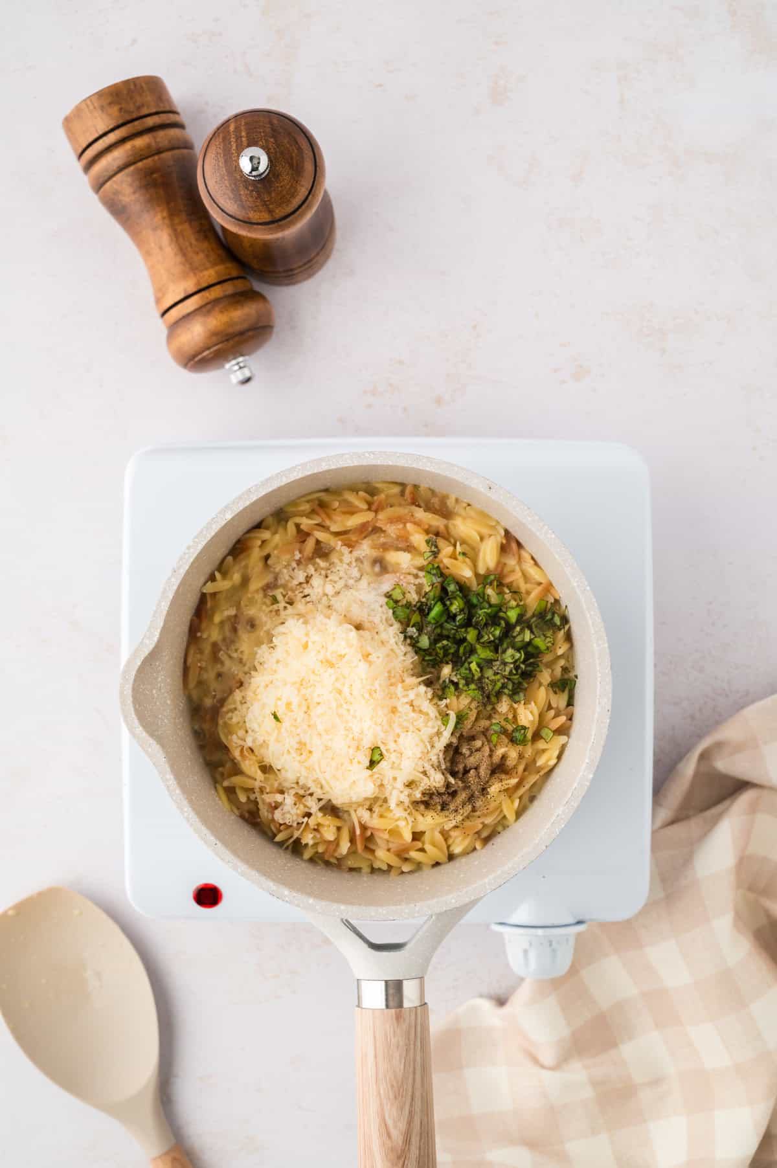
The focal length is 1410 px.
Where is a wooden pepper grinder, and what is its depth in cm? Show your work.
Position in the image: (169, 222)
Endpoints: (104, 89), (245, 381)
Span in the image = √((245 − 104)² + (381 − 89)²) = 324 px
True span ≈ 14.7 cm
Depth = focal length × true span ÷ span in the image = 1410 × 14.7 ÷ 324 = 64.0 cm
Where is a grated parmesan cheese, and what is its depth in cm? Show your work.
Position in the image: (340, 698)
Endpoints: (307, 566), (364, 801)
Span in the image = √((364 − 307)² + (801 − 566)²) = 242 px
True span ≈ 9.3 cm
Depth = focal length × true span ÷ span in the image = 1410 × 9.3 ÷ 242 = 54.2 cm
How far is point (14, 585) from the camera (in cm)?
70.4
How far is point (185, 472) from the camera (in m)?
0.600
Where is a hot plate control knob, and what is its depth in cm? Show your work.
Position in the image: (539, 947)
Endpoints: (505, 946), (574, 950)
Span in the image = √((574 − 505)² + (950 − 946)²) = 69 px
True span ≈ 3.0 cm
Depth = focal length × true span ÷ span in the image = 1410 × 3.0 ÷ 69 = 61.3 cm
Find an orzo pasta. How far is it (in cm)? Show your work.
Position in the image: (380, 679)
Endpoints: (208, 581), (544, 774)
Span in the image = √((544 − 208)² + (774 − 581)²) = 387 px
True span ≈ 15.2 cm
Depth = focal length × true span ÷ span in the image = 1410 × 15.2 ÷ 387 = 55.4 cm
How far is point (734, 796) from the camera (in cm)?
67.0
